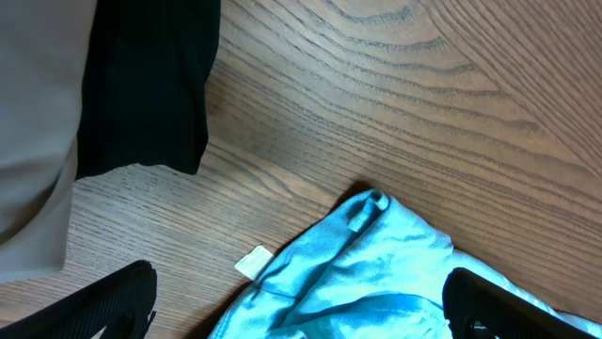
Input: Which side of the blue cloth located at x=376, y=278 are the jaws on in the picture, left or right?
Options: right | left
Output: left
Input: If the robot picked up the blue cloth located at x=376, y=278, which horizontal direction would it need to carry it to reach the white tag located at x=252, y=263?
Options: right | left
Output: left
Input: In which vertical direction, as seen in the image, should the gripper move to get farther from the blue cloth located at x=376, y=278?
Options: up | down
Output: up
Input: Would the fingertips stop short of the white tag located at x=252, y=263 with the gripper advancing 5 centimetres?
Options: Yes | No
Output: Yes
